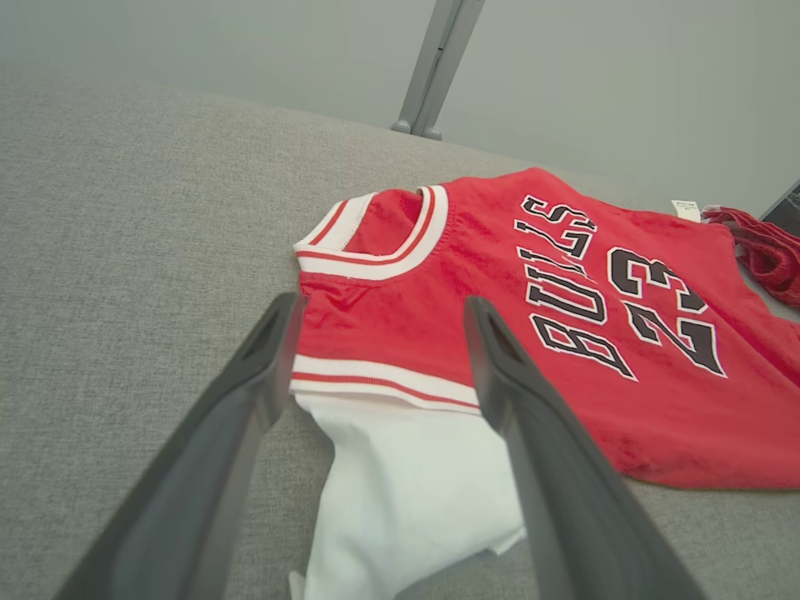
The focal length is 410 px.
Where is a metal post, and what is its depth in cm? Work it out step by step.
Location: (437, 67)
Edges: (417, 58), (456, 71)
Span in the image = sqrt((456 - 417)**2 + (71 - 58)**2) = 41 px
Actual span ~ 7.6 cm
Depth = focal length * actual span / span in the image = 410 * 7.6 / 41 = 76.0 cm
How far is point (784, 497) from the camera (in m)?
0.231
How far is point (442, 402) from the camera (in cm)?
18.6
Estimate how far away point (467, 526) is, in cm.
15.1
